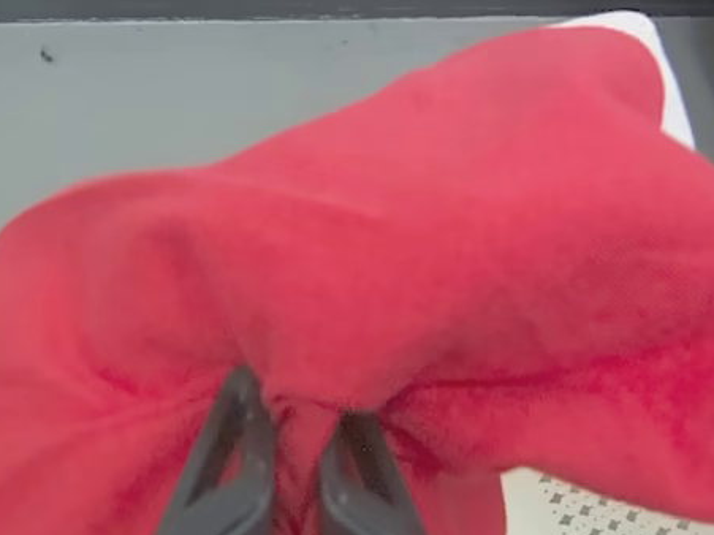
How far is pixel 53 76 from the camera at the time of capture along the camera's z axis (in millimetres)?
516

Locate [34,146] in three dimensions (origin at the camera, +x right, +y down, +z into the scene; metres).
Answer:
(-0.204, -0.077, 0.485)

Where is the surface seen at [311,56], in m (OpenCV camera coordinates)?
(-0.033, -0.150, 0.572)

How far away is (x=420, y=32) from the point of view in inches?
23.92

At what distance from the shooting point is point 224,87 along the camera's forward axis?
0.541m

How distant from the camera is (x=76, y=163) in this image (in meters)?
0.485

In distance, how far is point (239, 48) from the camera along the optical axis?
56.2 cm

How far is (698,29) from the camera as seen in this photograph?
0.675 meters

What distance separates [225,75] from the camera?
548 millimetres

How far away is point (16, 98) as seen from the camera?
500 millimetres

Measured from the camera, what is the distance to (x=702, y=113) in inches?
24.63
